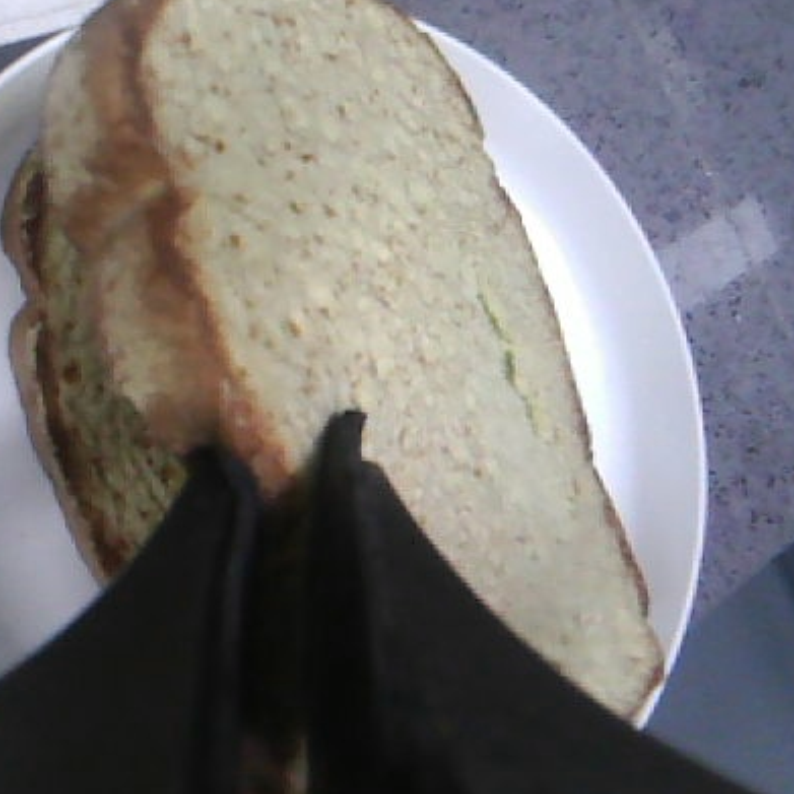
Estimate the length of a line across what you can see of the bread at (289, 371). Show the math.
Actual size ≈ 9.3 cm
Opposite edges: (45, 451), (545, 288)
Apparent size = √((545 − 45)² + (451 − 288)²) = 526 px
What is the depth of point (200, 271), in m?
0.116
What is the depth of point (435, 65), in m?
0.180
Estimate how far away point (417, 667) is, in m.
0.075
